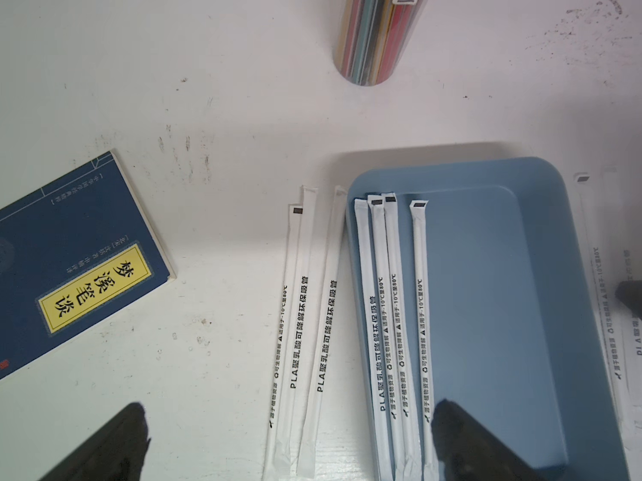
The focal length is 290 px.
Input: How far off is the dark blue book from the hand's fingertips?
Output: 27.4 cm
